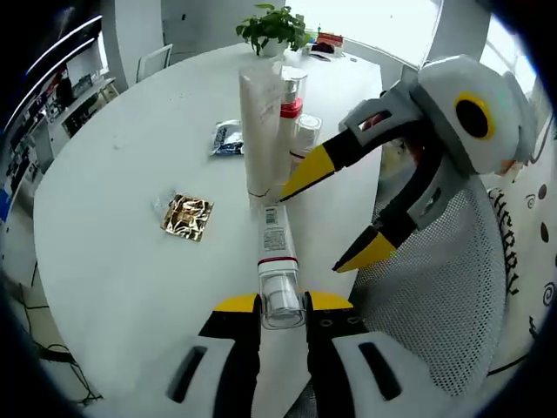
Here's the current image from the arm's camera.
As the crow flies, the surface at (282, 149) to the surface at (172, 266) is 0.201 m.
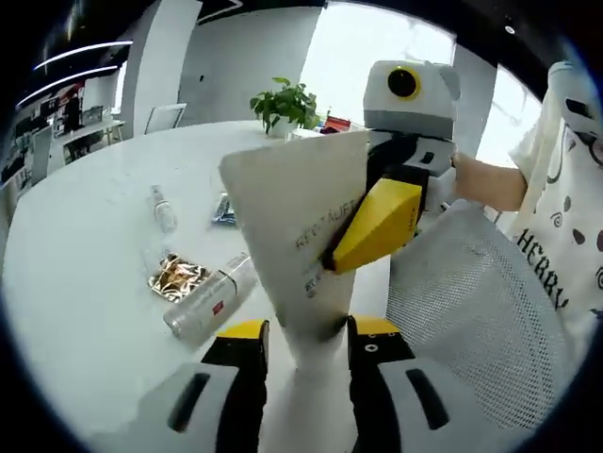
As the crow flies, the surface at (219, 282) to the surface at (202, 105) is 3.495 m.
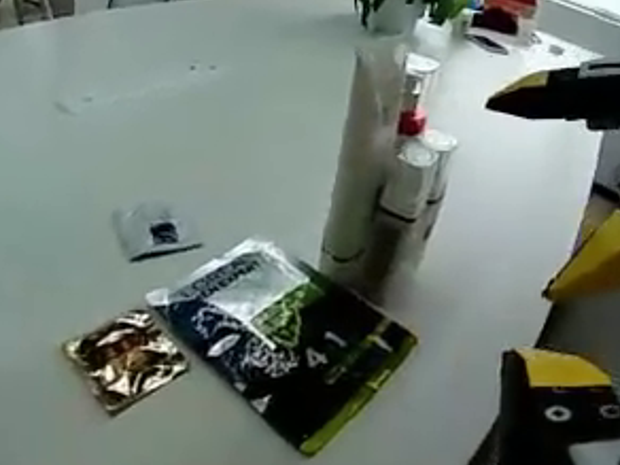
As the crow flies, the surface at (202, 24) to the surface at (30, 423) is 0.957 m.
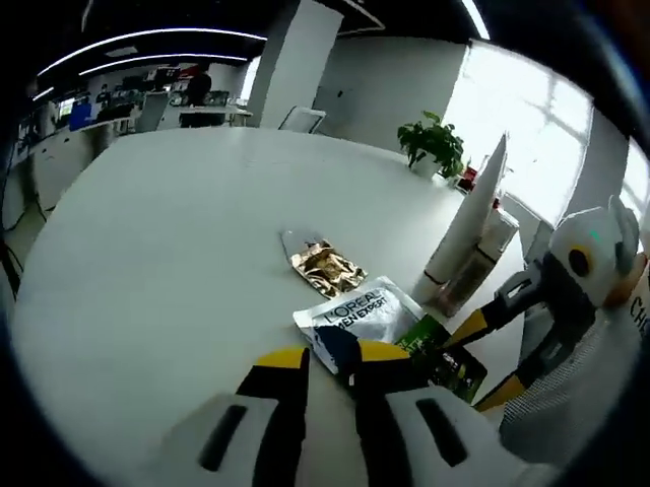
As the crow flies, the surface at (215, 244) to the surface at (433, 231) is 0.370 m.
